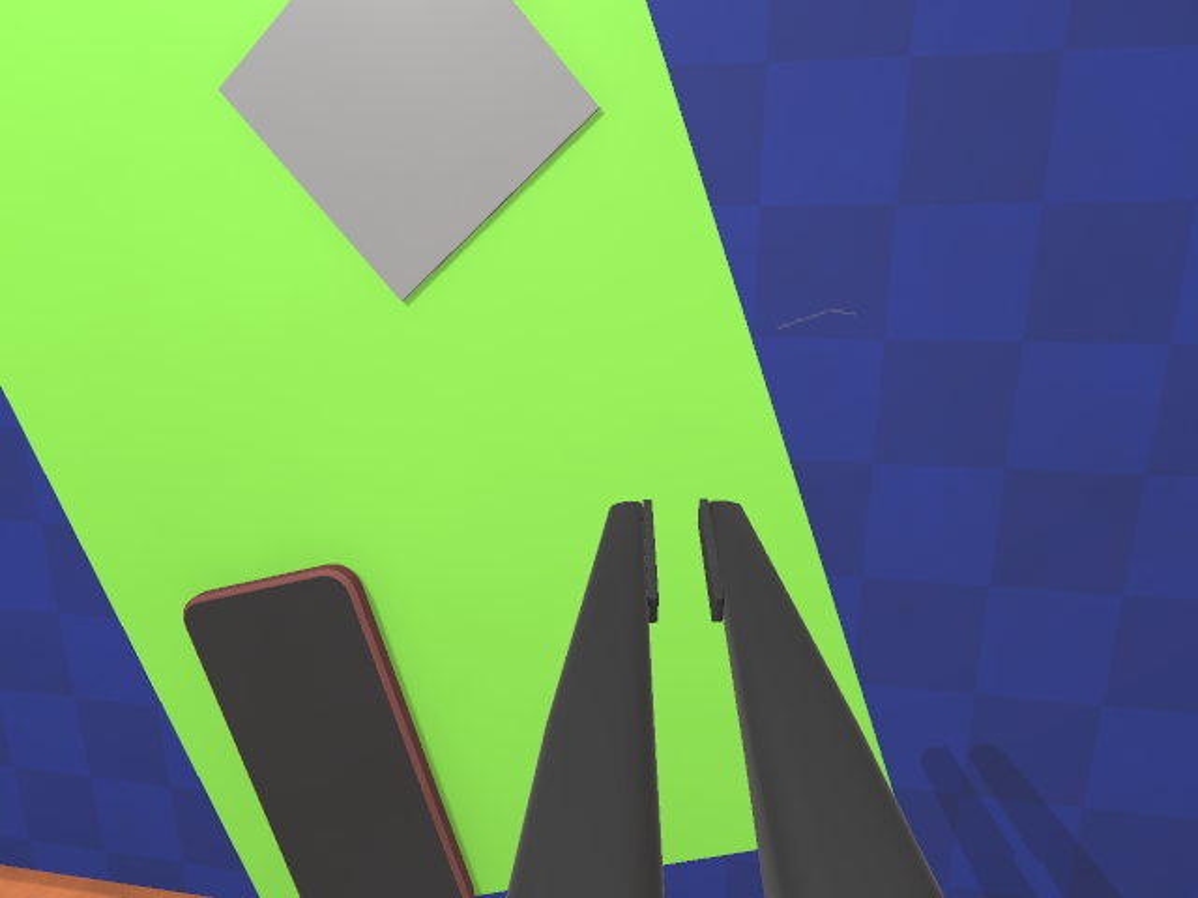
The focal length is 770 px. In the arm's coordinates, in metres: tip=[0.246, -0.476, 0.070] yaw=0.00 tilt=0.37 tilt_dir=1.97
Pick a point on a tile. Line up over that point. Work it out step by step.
Tile: at (407, 118)
Spot straight below the gripper: (701, 396)
Error right in the picture ≈ -0.090 m
Error up in the picture ≈ 0.085 m
Picture right, in the arm's axes = (cos(yaw), sin(yaw)) = (cos(0.00), sin(0.00)) = (1.000, 0.000)
Picture up, in the arm's axes = (-sin(yaw), cos(yaw)) = (0.000, 1.000)
Move = error right * picture right + error up * picture up = -0.090 * (1.000, 0.000) + 0.085 * (0.000, 1.000) = (-0.090, 0.085) m
Goal = tip + move = (0.246, -0.476) + (-0.090, 0.085) = (0.156, -0.391) m
Length of the move = sqrt((-0.090)^2 + 0.085^2) = 0.124 m
Lined up before the move (within 0.02 m)? 0.124 >= 0.02, so no
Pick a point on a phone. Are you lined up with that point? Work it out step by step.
Phone: at (326, 736)
Spot straight below the gripper: (701, 396)
Error right in the picture ≈ -0.139 m
Error up in the picture ≈ -0.130 m
Picture right, in the arm's axes = (cos(yaw), sin(yaw)) = (cos(0.00), sin(0.00)) = (1.000, 0.000)
Picture up, in the arm's axes = (-sin(yaw), cos(yaw)) = (0.000, 1.000)
Move = error right * picture right + error up * picture up = -0.139 * (1.000, 0.000) + (-0.130) * (0.000, 1.000) = (-0.139, -0.130) m
Goal = tip + move = (0.246, -0.476) + (-0.139, -0.130) = (0.107, -0.606) m
Length of the move = sqrt((-0.139)^2 + (-0.130)^2) = 0.190 m
Lined up (within 0.02 m)? 0.190 >= 0.02, so no
